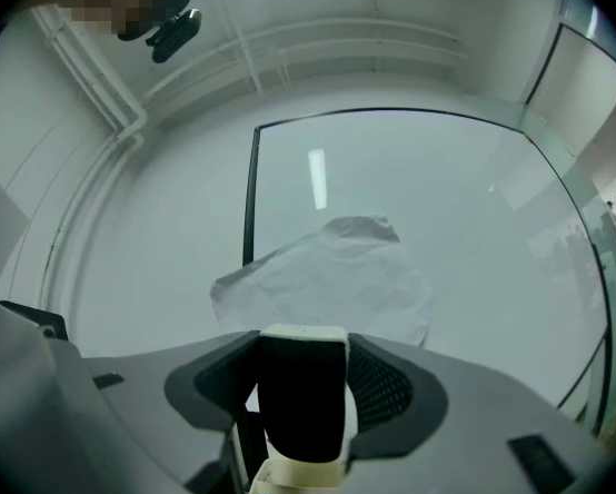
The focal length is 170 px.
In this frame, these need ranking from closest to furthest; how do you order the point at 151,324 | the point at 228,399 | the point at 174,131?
the point at 228,399, the point at 151,324, the point at 174,131

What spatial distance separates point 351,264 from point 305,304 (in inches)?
3.40

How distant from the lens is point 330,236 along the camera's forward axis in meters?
0.25

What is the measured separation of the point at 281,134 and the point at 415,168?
0.35 m

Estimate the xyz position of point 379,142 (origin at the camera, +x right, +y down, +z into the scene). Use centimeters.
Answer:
(17.1, -24.7, 34.9)

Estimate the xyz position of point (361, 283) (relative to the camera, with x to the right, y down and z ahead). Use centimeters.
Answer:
(7.4, 4.9, 22.1)

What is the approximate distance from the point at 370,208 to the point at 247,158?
3.037ft

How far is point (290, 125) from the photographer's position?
0.42 metres

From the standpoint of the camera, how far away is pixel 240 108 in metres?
1.32

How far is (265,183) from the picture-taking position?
340mm

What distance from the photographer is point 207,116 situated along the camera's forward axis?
4.635 ft

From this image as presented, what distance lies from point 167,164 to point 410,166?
175.7 cm

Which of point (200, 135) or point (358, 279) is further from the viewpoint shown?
point (200, 135)

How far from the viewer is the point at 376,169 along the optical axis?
31.5cm

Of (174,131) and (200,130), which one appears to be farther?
(174,131)

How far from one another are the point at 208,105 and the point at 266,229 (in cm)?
238.2

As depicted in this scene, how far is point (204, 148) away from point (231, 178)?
590 mm

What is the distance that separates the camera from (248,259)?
273 mm

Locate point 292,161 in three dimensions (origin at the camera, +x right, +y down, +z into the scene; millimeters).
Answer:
(-33, -192, 355)

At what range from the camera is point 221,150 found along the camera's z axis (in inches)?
40.05

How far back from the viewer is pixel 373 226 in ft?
0.77

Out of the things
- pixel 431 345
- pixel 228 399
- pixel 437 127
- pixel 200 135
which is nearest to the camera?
pixel 228 399

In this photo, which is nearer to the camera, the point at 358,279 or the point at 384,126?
the point at 358,279
